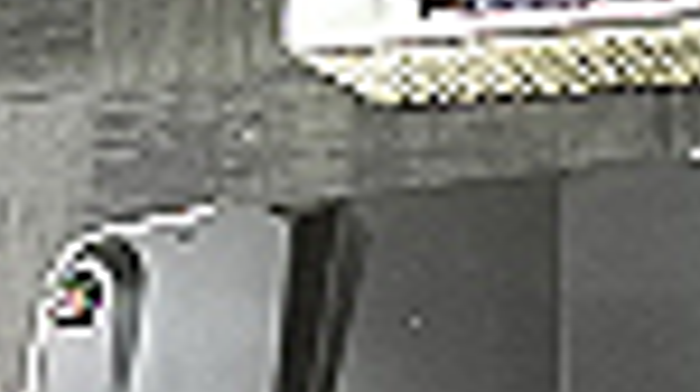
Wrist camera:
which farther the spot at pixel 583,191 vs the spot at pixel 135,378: the spot at pixel 135,378
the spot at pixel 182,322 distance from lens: 58.8 centimeters
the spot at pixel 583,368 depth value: 42.4 centimeters
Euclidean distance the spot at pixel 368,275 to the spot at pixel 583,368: 18.1 centimeters
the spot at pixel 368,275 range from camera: 56.2 centimeters
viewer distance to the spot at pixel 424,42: 64.0 centimeters
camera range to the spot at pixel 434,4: 72.0 centimeters
